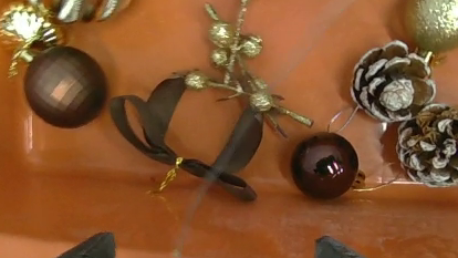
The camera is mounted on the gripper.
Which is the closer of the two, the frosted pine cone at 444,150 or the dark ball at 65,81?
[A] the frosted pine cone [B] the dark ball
A
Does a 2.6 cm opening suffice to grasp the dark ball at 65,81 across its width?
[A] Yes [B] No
B
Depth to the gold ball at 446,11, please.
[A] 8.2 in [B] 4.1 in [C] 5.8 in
A
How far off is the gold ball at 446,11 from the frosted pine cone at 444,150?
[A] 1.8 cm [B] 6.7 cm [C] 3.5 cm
B
